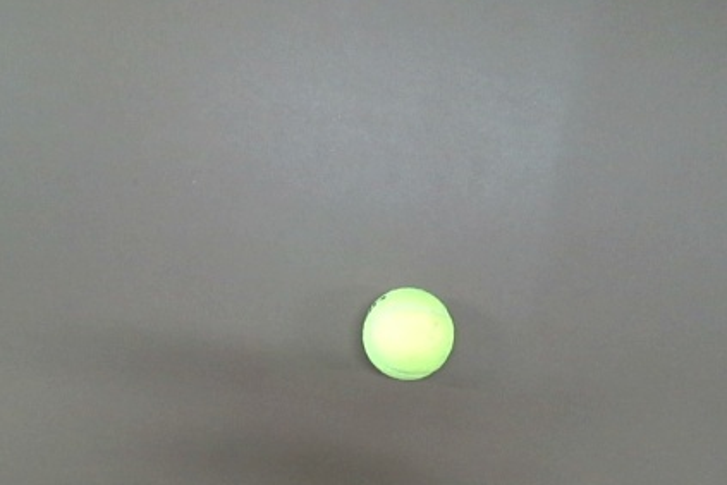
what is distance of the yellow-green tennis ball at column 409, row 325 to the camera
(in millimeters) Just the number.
465
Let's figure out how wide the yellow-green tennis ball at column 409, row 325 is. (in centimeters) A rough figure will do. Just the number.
6
